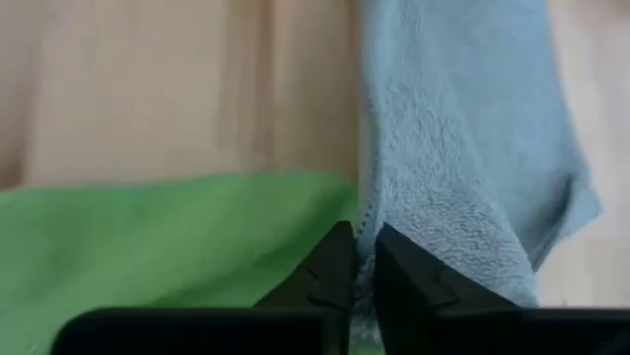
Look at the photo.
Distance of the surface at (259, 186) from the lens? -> About 15.4 cm.
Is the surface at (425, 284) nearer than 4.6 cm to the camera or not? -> no
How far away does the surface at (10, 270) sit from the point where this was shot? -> It's about 11.7 cm away.
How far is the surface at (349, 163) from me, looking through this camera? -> That's 18.9 cm.
